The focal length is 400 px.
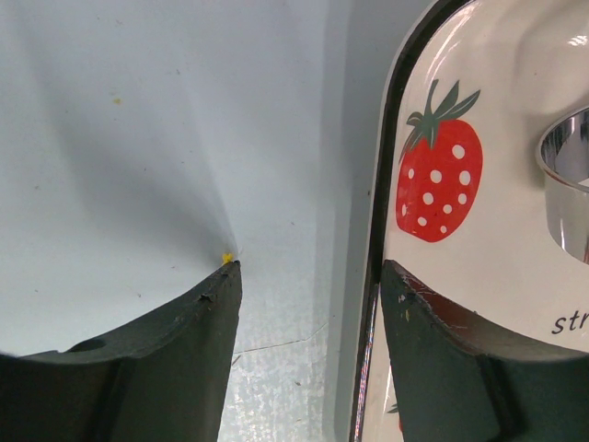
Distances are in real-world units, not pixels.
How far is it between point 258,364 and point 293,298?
0.118 ft

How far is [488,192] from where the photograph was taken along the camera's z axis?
16.3 centimetres

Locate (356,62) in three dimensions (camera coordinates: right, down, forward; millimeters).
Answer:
(21, -53, 132)

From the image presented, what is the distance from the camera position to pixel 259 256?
15.4cm

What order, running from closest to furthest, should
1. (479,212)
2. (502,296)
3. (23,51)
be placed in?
(23,51), (479,212), (502,296)

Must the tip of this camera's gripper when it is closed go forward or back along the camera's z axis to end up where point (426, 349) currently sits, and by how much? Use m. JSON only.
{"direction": "back", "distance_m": 0.064}

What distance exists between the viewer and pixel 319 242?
0.516 ft

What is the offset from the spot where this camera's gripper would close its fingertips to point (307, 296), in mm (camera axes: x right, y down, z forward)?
(1, 12, 17)

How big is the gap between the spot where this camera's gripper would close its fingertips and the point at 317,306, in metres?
0.03

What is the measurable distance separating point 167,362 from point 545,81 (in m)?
0.16

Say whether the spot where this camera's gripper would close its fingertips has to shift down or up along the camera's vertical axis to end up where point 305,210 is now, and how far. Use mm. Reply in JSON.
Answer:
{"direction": "up", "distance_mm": 23}

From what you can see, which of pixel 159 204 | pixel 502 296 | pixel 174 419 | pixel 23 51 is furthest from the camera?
pixel 502 296

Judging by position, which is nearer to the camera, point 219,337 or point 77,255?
point 219,337

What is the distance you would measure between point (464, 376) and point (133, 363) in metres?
0.05

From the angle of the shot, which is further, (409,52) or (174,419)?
(409,52)

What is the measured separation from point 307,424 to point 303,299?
0.08 meters

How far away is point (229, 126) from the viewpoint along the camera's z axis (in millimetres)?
131

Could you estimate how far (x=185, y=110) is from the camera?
0.414 feet

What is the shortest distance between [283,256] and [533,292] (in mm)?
133

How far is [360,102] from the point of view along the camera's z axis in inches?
5.44

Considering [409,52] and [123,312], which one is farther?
[123,312]

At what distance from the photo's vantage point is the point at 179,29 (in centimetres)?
11.7

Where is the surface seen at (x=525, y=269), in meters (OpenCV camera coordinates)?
(0.113, 0.024, 0.187)

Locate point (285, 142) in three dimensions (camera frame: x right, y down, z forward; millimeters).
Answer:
(-3, -27, 138)

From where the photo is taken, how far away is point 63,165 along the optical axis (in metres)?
0.12

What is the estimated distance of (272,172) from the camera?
0.14 meters

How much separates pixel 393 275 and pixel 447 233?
0.06 meters
